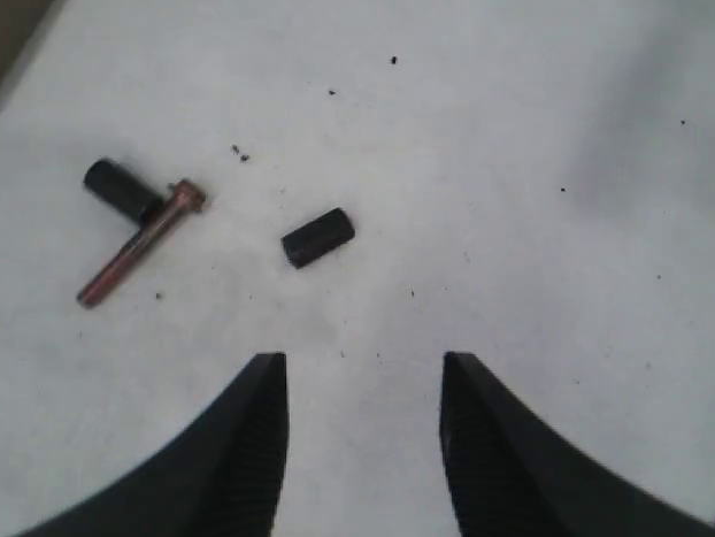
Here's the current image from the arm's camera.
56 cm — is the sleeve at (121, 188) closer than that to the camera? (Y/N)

Y

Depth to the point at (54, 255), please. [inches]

10.4 in

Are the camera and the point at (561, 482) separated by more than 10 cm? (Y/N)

N

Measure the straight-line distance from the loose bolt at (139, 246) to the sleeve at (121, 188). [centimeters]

2.9 cm

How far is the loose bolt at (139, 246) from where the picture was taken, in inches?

10.4 in

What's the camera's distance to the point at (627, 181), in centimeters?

31.6 cm

